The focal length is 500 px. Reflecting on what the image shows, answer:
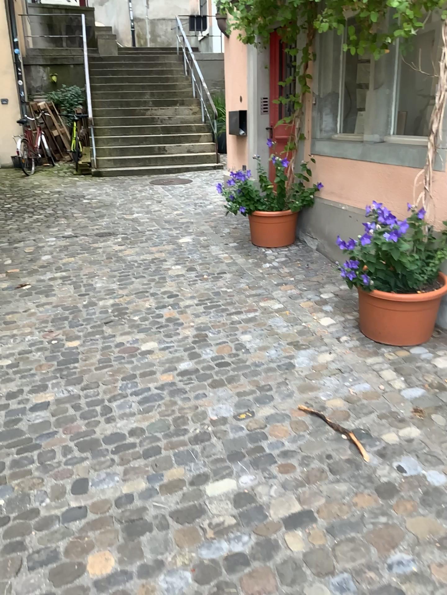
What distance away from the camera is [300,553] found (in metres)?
1.72

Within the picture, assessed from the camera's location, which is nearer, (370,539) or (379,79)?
(370,539)

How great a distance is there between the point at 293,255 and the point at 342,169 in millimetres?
859

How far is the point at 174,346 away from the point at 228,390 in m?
0.58

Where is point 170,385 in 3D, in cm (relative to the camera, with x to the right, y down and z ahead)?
(-28, 51, 267)

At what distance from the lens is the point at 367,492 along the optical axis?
1.95 m

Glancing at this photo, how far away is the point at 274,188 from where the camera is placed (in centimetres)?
455

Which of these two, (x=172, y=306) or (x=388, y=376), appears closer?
(x=388, y=376)

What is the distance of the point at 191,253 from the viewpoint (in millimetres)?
4590

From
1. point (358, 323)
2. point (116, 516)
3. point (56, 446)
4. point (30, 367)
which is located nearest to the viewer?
point (116, 516)

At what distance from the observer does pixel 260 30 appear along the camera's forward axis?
4.20m

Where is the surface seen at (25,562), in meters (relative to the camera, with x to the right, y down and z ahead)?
(-0.68, 0.94, 1.72)

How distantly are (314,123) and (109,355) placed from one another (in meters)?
3.04

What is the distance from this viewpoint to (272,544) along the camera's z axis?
5.78 ft

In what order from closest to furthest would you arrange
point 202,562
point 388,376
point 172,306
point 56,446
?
1. point 202,562
2. point 56,446
3. point 388,376
4. point 172,306

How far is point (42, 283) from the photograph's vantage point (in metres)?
4.03

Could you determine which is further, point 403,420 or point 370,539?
point 403,420

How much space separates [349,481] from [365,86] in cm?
337

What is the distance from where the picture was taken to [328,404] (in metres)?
2.48

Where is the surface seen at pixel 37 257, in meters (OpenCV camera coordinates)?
(-1.71, -0.31, 4.59)

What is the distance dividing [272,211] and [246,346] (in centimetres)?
182

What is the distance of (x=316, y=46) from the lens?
4.44 metres

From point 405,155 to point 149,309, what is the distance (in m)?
2.06
